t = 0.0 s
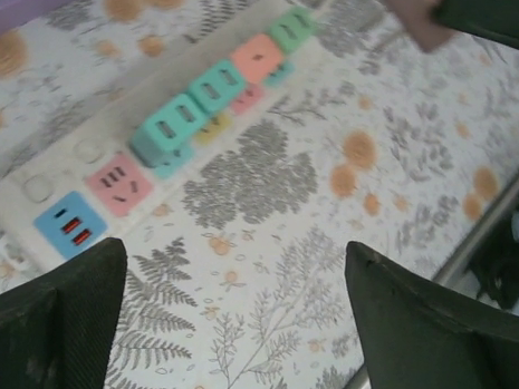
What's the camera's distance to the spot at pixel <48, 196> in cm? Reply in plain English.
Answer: The spot at pixel <48, 196> lies at roughly 27.2 cm from the camera.
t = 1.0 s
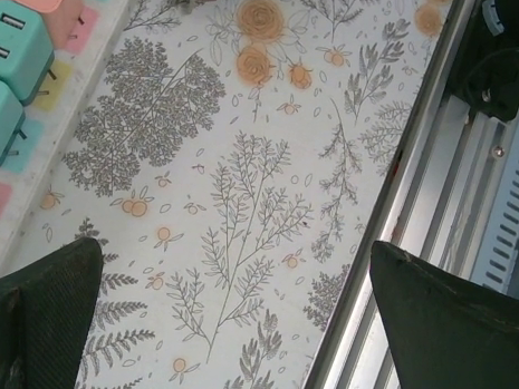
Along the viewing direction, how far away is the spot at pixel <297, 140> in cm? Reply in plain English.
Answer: From the viewpoint of this photo, the spot at pixel <297, 140> is 34.2 cm away.
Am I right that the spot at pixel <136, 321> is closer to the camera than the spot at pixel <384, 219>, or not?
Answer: yes
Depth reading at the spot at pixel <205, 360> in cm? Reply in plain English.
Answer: The photo places the spot at pixel <205, 360> at a depth of 29.6 cm.
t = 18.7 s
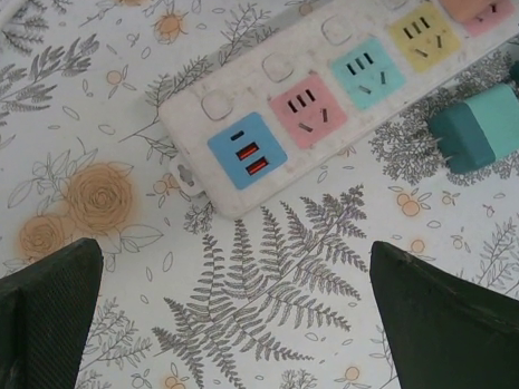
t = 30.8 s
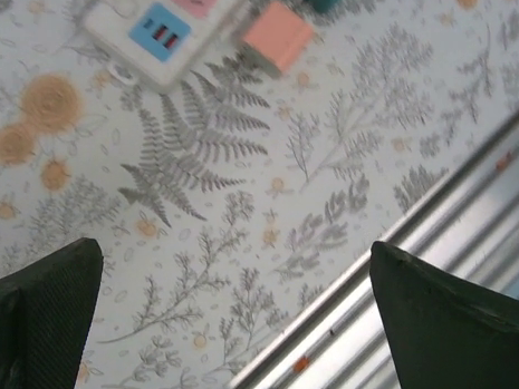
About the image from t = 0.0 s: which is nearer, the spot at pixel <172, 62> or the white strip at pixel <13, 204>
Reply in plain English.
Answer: Depth-wise, of the spot at pixel <172, 62> and the white strip at pixel <13, 204>, the nearer is the white strip at pixel <13, 204>.
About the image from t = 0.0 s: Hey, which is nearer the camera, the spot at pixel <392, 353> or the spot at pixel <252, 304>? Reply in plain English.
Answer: In the depth comparison of the spot at pixel <392, 353> and the spot at pixel <252, 304>, the closer one is the spot at pixel <392, 353>.
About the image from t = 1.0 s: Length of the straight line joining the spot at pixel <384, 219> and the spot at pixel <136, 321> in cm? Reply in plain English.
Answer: The spot at pixel <384, 219> and the spot at pixel <136, 321> are 20.5 cm apart.
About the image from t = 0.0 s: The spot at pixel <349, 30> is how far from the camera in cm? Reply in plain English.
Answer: The distance between the camera and the spot at pixel <349, 30> comes out to 46.7 cm.
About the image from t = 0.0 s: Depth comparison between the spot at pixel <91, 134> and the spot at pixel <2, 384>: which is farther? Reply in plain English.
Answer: Of the pair the spot at pixel <91, 134> and the spot at pixel <2, 384>, the one farther out is the spot at pixel <91, 134>.
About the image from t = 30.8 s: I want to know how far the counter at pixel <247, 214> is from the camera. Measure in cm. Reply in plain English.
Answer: The counter at pixel <247, 214> lies at roughly 34.6 cm from the camera.
